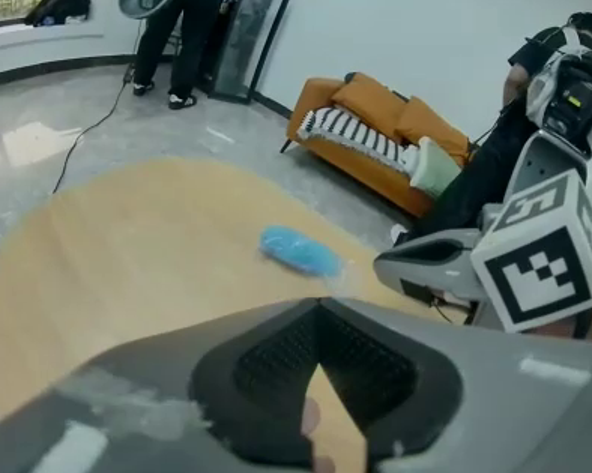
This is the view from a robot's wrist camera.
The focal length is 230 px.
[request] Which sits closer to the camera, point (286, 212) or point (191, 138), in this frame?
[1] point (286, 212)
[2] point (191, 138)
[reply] [1]
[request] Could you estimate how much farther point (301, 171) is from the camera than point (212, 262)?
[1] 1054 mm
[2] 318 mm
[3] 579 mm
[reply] [1]
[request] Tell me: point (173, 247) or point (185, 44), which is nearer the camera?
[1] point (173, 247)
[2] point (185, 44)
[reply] [1]
